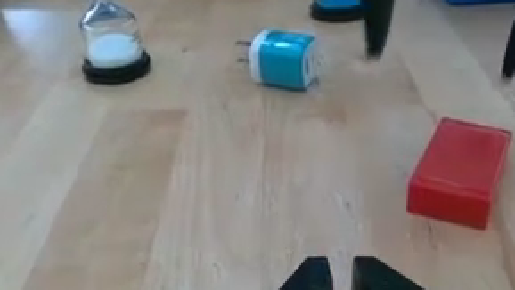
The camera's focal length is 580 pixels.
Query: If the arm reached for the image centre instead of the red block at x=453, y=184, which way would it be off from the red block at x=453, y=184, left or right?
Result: left
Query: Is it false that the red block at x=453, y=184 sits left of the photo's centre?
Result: yes
